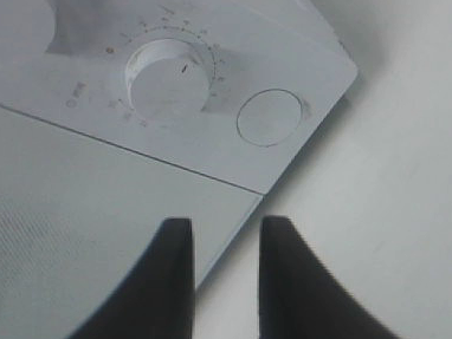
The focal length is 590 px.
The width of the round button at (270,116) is 0.03 metres.
